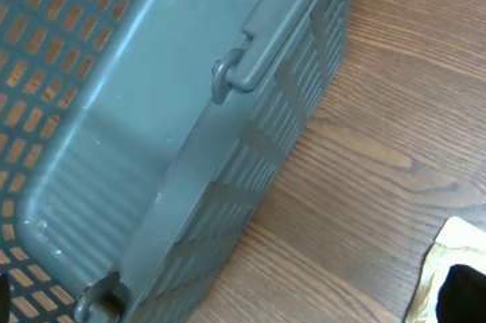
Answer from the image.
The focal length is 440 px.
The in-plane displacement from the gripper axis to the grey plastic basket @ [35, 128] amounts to 18.1 cm to the left and 12.1 cm down.
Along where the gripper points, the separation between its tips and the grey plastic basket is 33.6 cm.
